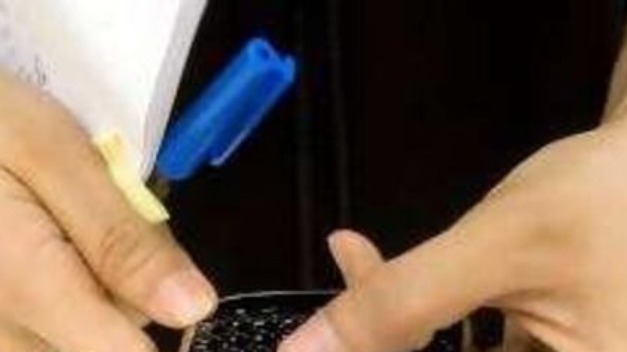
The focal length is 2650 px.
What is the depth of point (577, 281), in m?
0.58
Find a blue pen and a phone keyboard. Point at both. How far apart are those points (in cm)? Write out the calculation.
Blue pen: pixel (226, 110), depth ≈ 57.5 cm
Phone keyboard: pixel (274, 326), depth ≈ 60.1 cm
Gap in the image plane ≈ 4.7 cm
Depth gap = 60.1 − 57.5 = 2.6 cm
Distance = √(gap in the image plane² + depth gap²) = √(4.7² + 2.6²) = 5.4 cm
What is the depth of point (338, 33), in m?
0.61
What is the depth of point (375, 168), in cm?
63.0
